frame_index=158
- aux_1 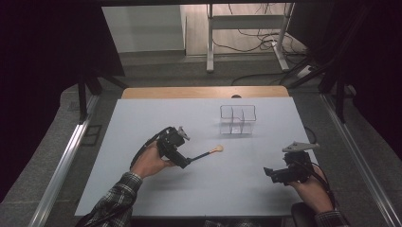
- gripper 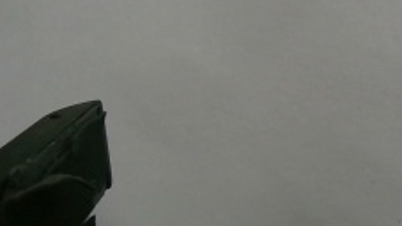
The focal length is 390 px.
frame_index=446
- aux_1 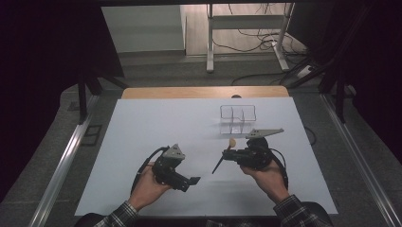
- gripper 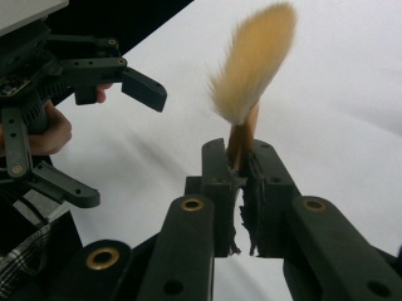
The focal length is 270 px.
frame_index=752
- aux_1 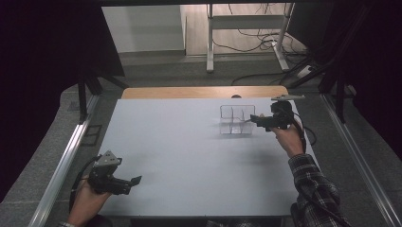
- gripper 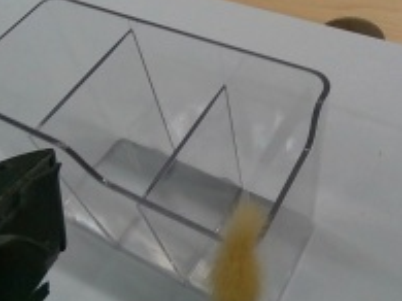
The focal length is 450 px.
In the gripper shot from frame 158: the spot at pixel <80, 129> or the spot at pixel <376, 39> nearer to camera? spot at pixel <80, 129>
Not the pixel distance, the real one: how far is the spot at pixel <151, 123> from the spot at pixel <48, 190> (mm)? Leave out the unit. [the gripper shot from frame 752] 138
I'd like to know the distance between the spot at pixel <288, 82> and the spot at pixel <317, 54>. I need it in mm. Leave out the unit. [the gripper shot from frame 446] 50
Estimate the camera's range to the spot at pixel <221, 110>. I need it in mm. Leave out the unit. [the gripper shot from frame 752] 181
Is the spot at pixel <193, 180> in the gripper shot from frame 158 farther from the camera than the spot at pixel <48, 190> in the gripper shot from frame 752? Yes
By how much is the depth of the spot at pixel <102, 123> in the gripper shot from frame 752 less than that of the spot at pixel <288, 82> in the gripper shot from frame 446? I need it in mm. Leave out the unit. 114
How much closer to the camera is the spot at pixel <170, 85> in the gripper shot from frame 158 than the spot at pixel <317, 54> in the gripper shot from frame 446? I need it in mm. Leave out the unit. 120
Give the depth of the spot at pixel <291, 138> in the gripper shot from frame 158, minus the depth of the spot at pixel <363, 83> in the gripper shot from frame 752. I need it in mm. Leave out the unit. -98
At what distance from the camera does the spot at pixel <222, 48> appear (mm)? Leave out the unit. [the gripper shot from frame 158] 194
